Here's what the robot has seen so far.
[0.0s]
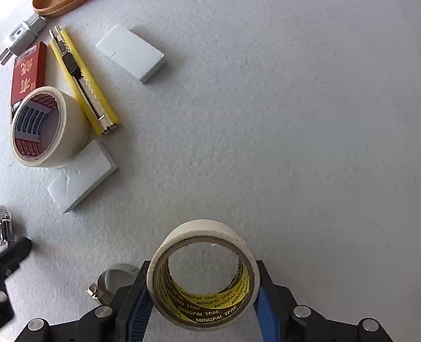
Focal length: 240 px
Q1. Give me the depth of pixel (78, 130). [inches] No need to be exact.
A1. 5in.

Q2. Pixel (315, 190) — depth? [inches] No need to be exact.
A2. 5in.

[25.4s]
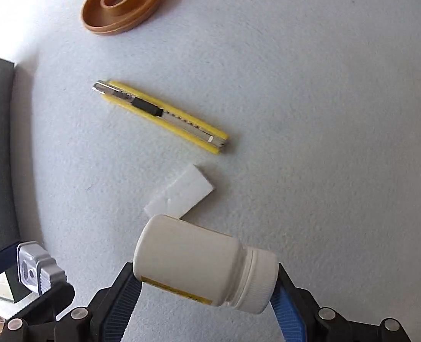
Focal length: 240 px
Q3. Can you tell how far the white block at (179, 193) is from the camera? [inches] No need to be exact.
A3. 7in.

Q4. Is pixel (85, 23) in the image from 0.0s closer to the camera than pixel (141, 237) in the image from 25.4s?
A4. Nope.

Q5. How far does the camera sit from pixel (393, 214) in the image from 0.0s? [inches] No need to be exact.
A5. 5in.

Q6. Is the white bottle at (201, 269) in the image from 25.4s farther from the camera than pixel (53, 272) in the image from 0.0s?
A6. Nope.

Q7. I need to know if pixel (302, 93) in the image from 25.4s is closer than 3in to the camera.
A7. Nope.

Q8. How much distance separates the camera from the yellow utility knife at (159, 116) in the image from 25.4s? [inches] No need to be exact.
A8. 7in.

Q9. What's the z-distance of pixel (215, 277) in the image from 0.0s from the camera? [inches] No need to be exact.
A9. 5in.

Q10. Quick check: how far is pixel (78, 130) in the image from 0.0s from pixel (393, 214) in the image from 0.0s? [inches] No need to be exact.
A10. 9in.

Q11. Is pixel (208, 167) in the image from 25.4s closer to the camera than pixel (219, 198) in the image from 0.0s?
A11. Nope.

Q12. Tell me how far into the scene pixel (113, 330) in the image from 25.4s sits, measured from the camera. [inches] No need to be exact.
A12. 3in.

